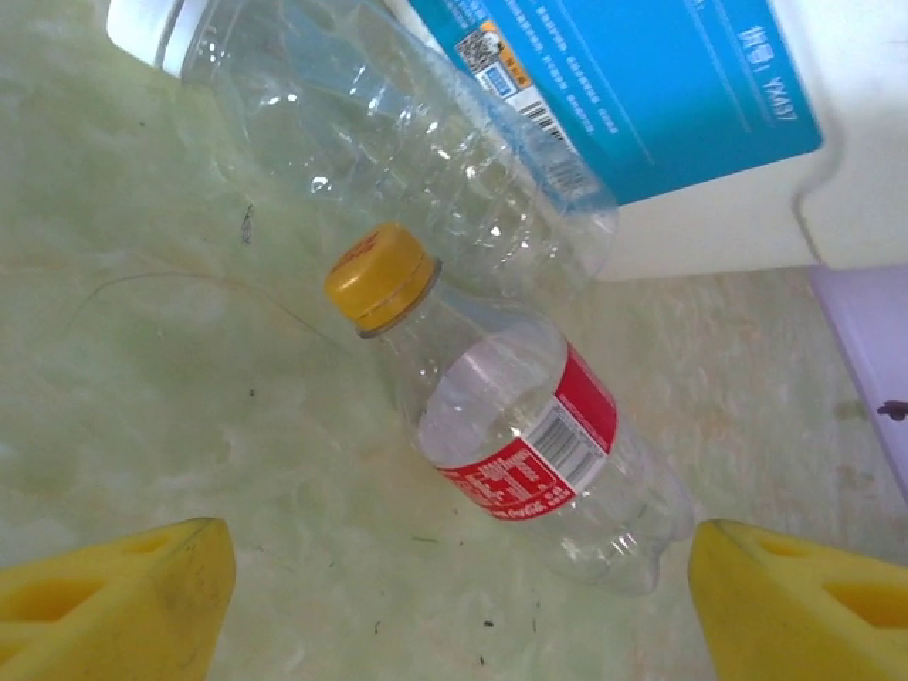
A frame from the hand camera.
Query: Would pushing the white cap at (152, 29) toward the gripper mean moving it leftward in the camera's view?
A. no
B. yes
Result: A
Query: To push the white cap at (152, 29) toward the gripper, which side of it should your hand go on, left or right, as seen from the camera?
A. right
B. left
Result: B
